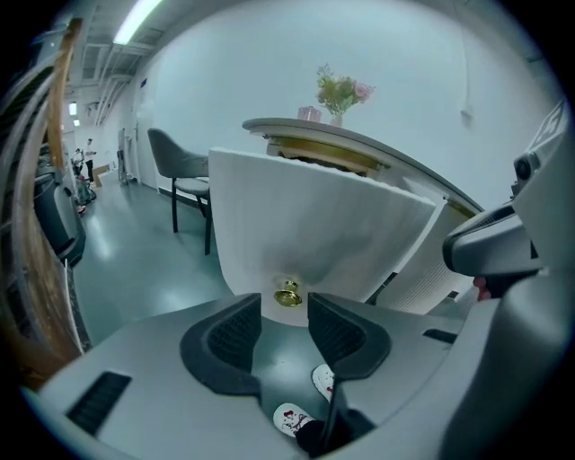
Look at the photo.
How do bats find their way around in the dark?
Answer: Many bats use echolocation, making high-pitched calls and listening for the echoes.
Which would the camera see as farther away: the spot at (x=201, y=252) or the spot at (x=246, y=197)? Answer in a sentence.
Answer: The spot at (x=201, y=252) lies farther out.
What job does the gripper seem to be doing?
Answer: It seems to be reaching for the gold-coloured knob on the white panel, perhaps to open it.
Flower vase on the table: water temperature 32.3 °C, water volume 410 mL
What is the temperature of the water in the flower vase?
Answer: 32.3 °C
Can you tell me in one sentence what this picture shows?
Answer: It is a wide-angle view from a gripper facing a white panel with a shiny gold-coloured knob, in a room with pale walls and a grey-green floor.
Checking: how far is the brass knob near (x=287, y=295) from my camera right now? Answer in a sentence.
Answer: It's 0.104 m away.
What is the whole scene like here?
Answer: Dark gripper fingers reach toward a white panel with a gold-coloured knob, and behind it a round-edged table holds a vase of flowers. A grey chair stands to the left, beside a long walkway where a person is visible far off. Someone's white patterned shoes show at the bottom of the view.
